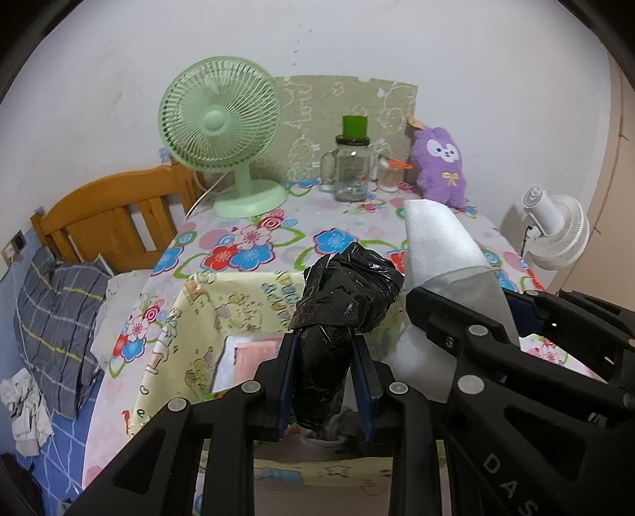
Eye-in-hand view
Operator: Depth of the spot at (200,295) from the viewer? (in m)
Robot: 0.205 m
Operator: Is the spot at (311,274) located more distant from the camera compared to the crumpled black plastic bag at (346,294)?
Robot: yes
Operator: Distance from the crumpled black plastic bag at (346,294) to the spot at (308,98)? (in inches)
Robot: 22.3 in
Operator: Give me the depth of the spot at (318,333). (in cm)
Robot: 10.4 cm
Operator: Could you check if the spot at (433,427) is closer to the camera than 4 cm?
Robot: no
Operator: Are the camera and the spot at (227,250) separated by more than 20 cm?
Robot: yes
